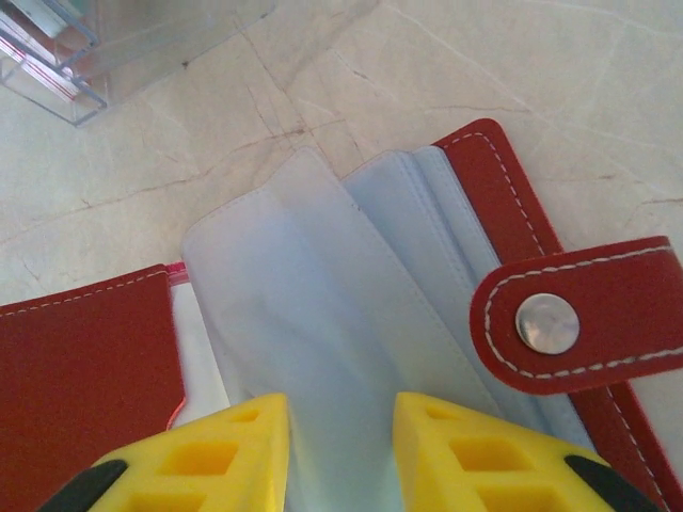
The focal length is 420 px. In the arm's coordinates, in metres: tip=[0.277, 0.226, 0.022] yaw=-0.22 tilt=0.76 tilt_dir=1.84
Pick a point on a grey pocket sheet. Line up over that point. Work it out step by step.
Grey pocket sheet: at (310, 309)
Going straight down, the gripper lands at: (348, 413)
Gap right in the image ≈ -0.009 m
Gap up in the image ≈ 0.024 m
Image right, in the arm's axes = (cos(yaw), sin(yaw)) = (cos(-0.22), sin(-0.22)) = (0.976, -0.218)
Image up, in the arm's axes = (-sin(yaw), cos(yaw)) = (0.218, 0.976)
Move = gap right × image right + gap up × image up = -0.009 × (0.976, -0.218) + 0.024 × (0.218, 0.976) = (-0.004, 0.025) m
Goal = tip + move = (0.277, 0.226) + (-0.004, 0.025) = (0.273, 0.251) m
Length of the move = √((-0.004)² + 0.025²) = 0.025 m
Lined up already (within 0.02 m)? 0.025 ≥ 0.02, so no
